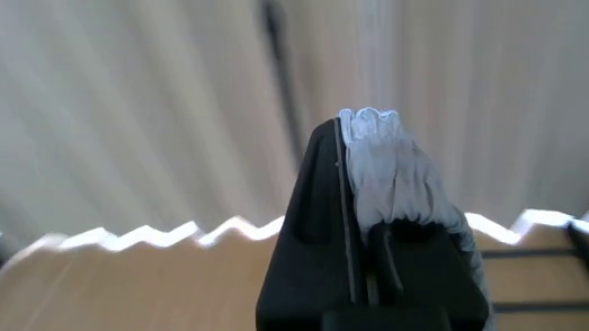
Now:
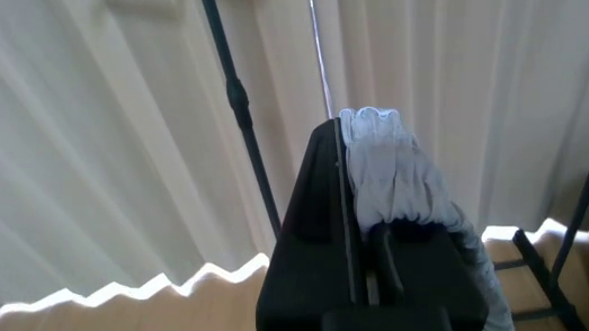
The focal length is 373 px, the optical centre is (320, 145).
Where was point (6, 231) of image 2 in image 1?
[47, 163]
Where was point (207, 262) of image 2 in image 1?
[235, 215]
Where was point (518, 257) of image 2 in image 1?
[570, 246]
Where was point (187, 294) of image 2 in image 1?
[213, 246]
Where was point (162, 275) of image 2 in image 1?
[192, 222]
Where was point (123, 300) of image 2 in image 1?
[147, 246]
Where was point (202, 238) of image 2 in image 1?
[230, 189]
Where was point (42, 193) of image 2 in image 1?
[79, 126]
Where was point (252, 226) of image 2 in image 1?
[282, 182]
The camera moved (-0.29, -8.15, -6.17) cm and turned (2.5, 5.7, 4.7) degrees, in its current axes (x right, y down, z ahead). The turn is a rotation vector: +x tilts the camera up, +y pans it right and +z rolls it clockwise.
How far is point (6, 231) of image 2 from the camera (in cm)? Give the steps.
Match in image 1: (47, 163)
Lens distortion: small
Corrected for the turn = (47, 163) rotated by (-2.5, -5.7, -4.7) degrees = (-13, 208)
Shift in y = 208 - 231 = -23 px
Pixels from centre = 208 - 145 = 63 px
Depth = (focal length * move down - pixels from centre * move ahead) / shift = (373 * (-8.15) - 63 * (-6.17)) / (-23) = (-3039.95 - (-388.71)) / (-23) = -2651.24 / (-23) = 115.3 cm
